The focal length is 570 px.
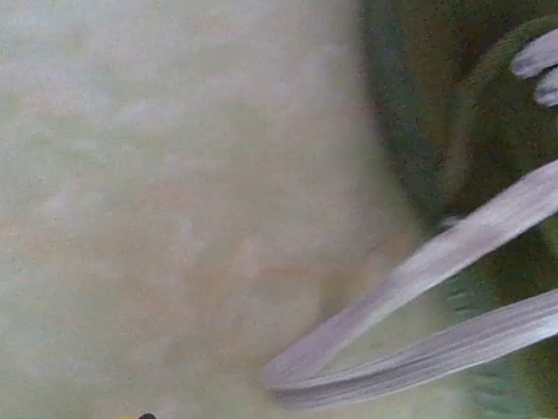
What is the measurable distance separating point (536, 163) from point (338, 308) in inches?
2.77

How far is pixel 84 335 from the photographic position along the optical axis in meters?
0.157

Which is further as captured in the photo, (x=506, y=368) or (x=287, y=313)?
(x=287, y=313)

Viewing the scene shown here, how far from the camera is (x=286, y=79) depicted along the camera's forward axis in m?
0.187

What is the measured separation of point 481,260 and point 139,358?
96 mm

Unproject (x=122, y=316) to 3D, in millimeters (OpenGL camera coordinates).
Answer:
(-43, -30, -160)

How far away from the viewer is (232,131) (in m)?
0.179

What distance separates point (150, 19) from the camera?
7.23 inches

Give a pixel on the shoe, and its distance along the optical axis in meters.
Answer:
(503, 47), 0.157 meters

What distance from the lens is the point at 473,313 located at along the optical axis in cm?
14.8

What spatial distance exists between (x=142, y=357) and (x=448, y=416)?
93mm

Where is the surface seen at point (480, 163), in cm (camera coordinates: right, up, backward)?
(5.5, 1.3, -15.0)

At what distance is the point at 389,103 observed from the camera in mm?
167

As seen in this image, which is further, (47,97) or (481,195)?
(47,97)

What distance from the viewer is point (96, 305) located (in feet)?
0.523

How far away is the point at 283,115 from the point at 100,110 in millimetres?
55

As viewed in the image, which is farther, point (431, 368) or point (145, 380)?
point (145, 380)

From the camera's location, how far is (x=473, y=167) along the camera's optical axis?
15.0cm
